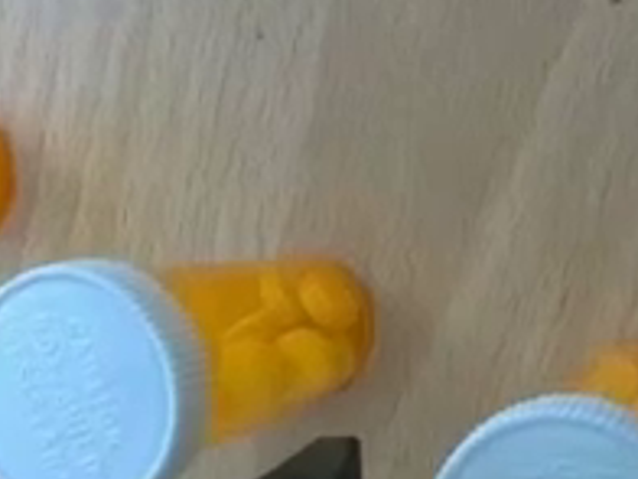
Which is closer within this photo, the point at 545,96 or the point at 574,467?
the point at 574,467

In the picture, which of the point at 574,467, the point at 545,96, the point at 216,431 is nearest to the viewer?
the point at 574,467

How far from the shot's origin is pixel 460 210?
158 millimetres

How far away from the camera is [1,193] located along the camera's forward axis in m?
0.190

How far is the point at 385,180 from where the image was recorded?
0.535ft

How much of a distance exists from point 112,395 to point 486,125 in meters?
0.073

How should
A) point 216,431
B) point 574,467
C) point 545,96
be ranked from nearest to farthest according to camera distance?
point 574,467 → point 216,431 → point 545,96

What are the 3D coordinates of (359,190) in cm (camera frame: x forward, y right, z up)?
(16.5, 0.7, 0.7)

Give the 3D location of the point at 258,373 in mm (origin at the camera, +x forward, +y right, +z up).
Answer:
(134, -7, -17)

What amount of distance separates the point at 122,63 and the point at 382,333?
62 millimetres

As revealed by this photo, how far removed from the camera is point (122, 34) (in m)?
0.180

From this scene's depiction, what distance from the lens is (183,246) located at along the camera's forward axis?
0.583ft

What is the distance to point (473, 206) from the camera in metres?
0.158

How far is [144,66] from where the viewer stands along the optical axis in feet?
0.587

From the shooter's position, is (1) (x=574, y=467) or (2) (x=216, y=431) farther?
(2) (x=216, y=431)

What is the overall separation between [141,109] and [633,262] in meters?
0.083

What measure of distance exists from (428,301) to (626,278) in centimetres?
3.1

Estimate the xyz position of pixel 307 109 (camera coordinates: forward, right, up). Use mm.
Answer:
(168, -1, 20)

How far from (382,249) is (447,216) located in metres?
0.012

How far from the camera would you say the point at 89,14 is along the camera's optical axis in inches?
7.19

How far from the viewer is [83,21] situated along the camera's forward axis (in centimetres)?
18.3

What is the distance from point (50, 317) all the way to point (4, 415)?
0.012 metres
